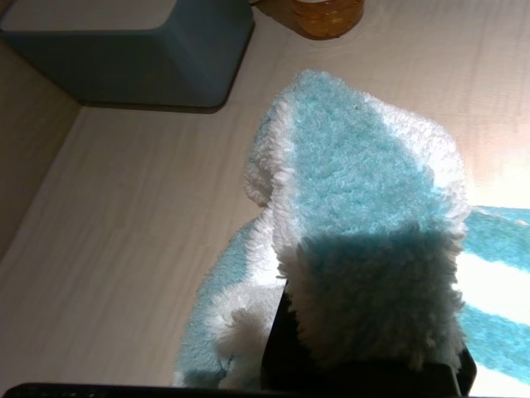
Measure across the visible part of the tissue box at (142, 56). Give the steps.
True size ≈ 18.1 cm
Edges: (21, 56), (243, 56)
Size in pixels = 243 − 21 = 222 px
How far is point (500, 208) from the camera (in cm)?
23.3
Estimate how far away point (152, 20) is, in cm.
23.8
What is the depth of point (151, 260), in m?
0.27
